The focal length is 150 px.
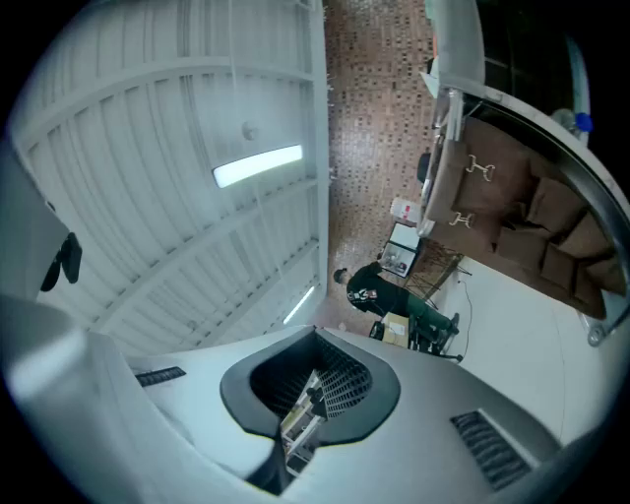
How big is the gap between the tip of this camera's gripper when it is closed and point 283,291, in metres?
4.314

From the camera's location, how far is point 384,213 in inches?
117.42

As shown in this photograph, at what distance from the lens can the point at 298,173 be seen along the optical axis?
2.958 meters

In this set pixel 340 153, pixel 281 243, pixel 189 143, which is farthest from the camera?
pixel 281 243

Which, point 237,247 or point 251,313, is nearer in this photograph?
point 237,247

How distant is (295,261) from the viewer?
3988mm

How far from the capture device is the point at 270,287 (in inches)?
140.93

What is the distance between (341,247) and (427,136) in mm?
3561

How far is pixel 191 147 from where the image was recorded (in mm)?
1285

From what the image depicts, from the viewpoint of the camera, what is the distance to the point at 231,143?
1.650 meters

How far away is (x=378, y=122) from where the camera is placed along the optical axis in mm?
1845

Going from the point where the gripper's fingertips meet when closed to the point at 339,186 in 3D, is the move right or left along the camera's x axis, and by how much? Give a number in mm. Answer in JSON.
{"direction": "right", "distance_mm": 685}

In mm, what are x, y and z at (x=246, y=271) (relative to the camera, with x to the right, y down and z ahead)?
(-1274, 355, 2845)

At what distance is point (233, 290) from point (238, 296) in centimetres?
23.3

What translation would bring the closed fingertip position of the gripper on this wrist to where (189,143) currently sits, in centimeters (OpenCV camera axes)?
(-144.4, -138.7, 113.6)

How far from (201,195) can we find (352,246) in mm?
3830

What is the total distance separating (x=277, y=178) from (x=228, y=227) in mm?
1301

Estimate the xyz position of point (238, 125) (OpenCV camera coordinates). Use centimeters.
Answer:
(-100.0, -180.7, 158.3)

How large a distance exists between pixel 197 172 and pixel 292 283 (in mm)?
3646

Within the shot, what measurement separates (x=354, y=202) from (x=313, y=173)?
120.8cm

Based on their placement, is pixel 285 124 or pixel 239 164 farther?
pixel 285 124

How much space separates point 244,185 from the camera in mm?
2118

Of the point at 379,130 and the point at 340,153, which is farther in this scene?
the point at 340,153

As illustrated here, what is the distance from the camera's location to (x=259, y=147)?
2.005 metres

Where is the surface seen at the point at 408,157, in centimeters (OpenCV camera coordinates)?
(164.7, -162.3, 196.2)

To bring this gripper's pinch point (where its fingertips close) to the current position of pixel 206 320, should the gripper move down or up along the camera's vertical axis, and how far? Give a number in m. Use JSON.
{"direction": "down", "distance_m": 1.247}

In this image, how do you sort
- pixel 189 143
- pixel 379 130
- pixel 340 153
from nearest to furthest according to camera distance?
pixel 189 143 < pixel 379 130 < pixel 340 153
